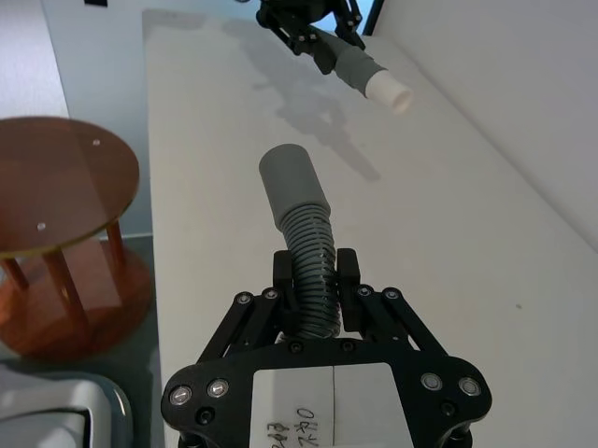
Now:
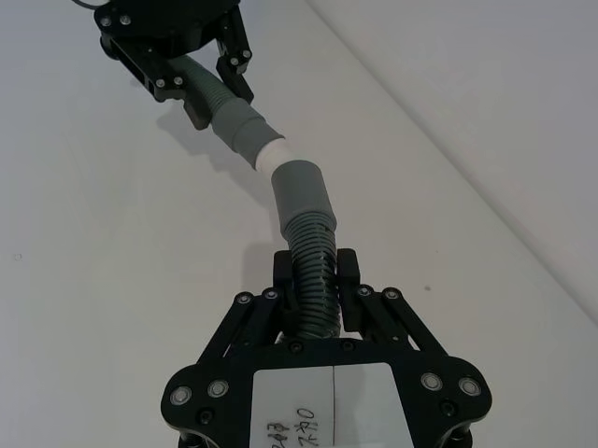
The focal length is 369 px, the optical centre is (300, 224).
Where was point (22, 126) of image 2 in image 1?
[181, 164]
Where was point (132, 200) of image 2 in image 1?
[259, 218]
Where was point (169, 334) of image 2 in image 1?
hidden
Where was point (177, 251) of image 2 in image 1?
hidden
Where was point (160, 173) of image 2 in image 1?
hidden
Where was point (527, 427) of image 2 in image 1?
out of view
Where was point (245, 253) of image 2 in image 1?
hidden
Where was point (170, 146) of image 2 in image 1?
hidden
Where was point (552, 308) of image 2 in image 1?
out of view
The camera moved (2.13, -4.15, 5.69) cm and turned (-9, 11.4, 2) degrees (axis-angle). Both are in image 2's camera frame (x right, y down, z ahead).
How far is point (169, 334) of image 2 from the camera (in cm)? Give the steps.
In image 1: hidden, so can't triangulate
Estimated depth: about 24.9 cm
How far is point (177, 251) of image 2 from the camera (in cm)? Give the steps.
In image 1: hidden, so can't triangulate
Estimated depth: about 28.5 cm
